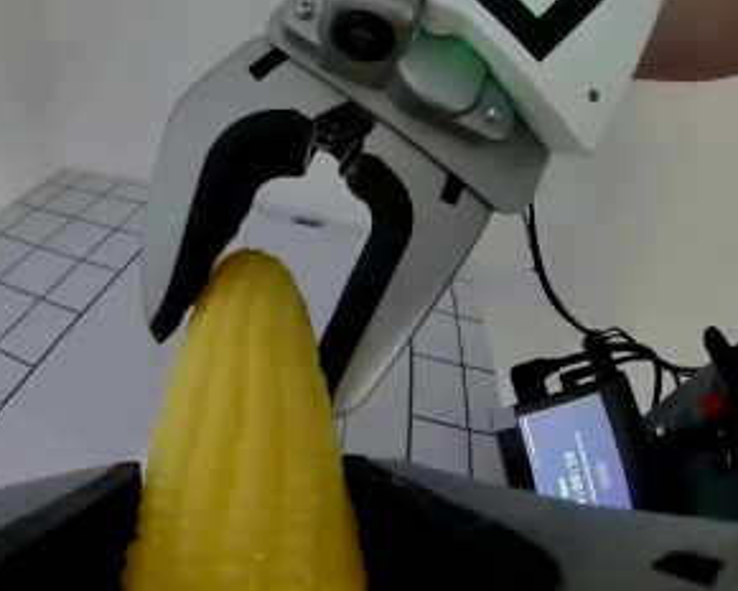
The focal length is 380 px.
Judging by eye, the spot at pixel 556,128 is 10.6cm from the camera.
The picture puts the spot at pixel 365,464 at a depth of 9.5cm.
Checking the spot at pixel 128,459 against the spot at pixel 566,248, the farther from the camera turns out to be the spot at pixel 566,248.
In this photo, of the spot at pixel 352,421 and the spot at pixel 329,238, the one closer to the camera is the spot at pixel 352,421.
